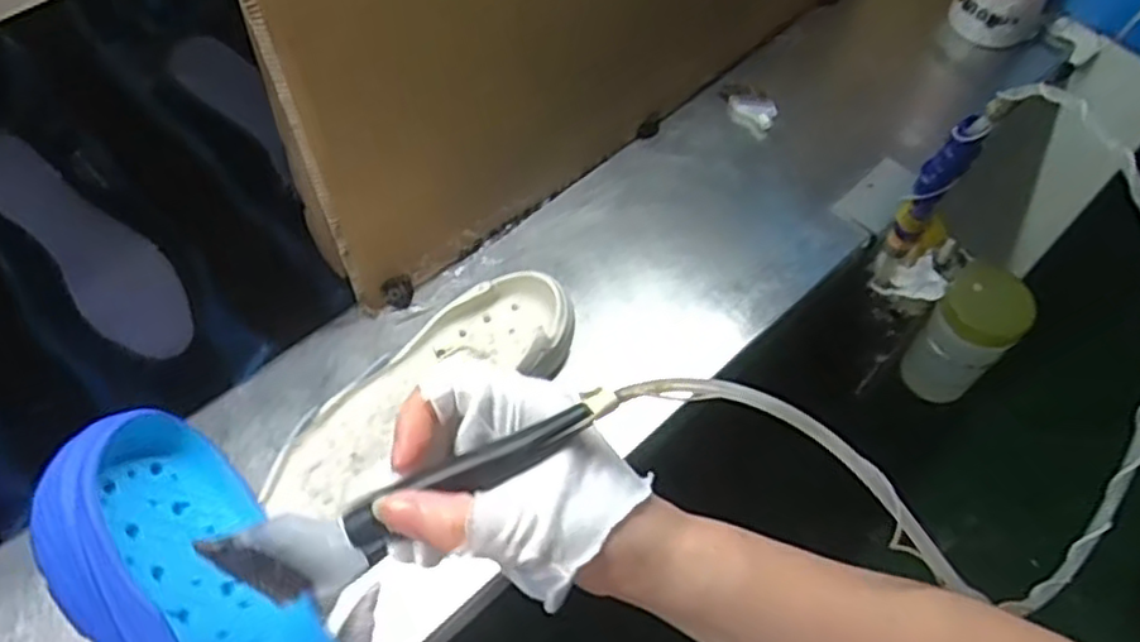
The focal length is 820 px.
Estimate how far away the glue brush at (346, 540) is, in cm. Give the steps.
Edges: (202, 557), (624, 398)
Actual span parallel to the image plane ≈ 17.1 cm
Span in the image = √((624 - 202)² + (557 - 398)²) = 451 px
Depth = focal length · actual span / span in the image = 820 · 17.1 / 451 = 31.1 cm
